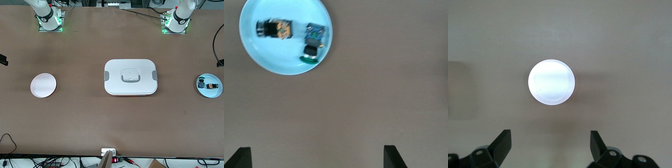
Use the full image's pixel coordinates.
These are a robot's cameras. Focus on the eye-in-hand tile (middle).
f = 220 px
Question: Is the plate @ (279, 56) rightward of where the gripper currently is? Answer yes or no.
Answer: no

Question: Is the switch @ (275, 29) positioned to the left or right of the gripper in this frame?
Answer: Going by the photo, left.

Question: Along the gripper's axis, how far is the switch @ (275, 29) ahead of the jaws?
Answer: The switch @ (275, 29): 27.8cm.

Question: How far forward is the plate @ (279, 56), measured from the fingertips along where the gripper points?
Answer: 32.2cm in the pointing direction.

